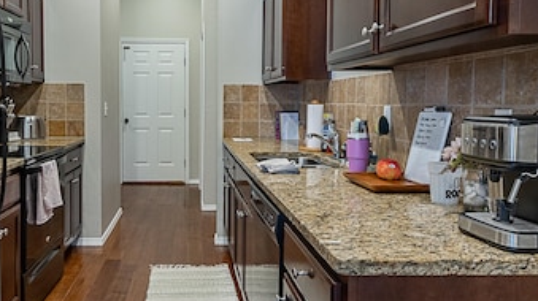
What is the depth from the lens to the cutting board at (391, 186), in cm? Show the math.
Edge pixels: (344, 175), (429, 192)
Actual span across the view ~ 31.3 cm
Apparent span = sqrt((429 - 344)**2 + (192 - 175)**2) = 87 px
Focal length ~ 510 px
Distance from the camera = focal length * actual span / apparent span = 510 * 31.3 / 87 = 183.5 cm
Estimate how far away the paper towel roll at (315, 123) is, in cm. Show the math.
Edge pixels: (315, 101), (312, 150)
Actual span across the view ~ 32.6 cm
Apparent span = sqrt((315 - 312)**2 + (150 - 101)**2) = 49 px
Distance from the camera = focal length * actual span / apparent span = 510 * 32.6 / 49 = 339.3 cm
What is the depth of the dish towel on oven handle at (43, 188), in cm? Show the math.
Edge pixels: (44, 162), (44, 224)
Actual span across the view ~ 34.8 cm
Apparent span = 224 - 162 = 62 px
Distance from the camera = focal length * actual span / apparent span = 510 * 34.8 / 62 = 286.3 cm
